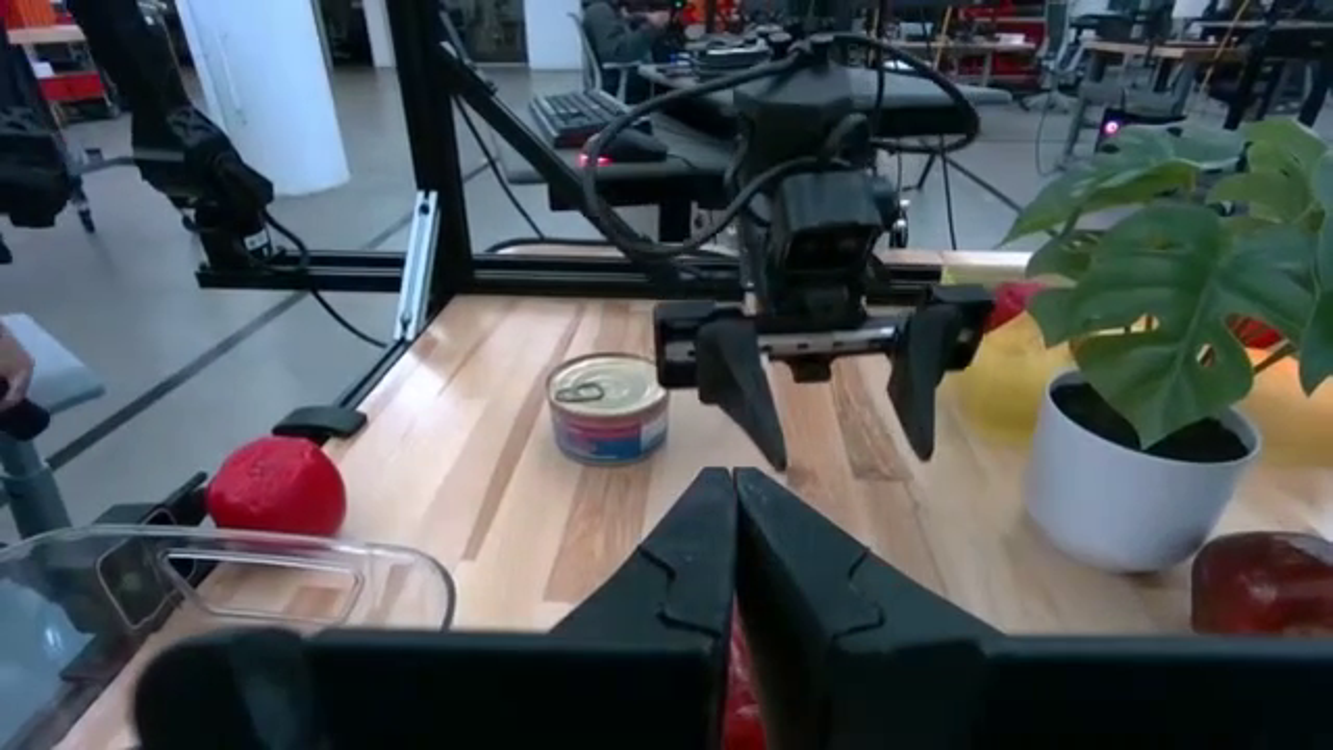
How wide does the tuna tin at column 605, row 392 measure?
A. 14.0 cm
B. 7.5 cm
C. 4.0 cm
B
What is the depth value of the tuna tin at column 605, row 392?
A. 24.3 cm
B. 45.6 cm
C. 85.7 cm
B
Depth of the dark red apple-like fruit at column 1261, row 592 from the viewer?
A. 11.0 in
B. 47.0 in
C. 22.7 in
A
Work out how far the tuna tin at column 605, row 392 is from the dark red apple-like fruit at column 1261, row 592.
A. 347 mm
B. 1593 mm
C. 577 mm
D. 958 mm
A
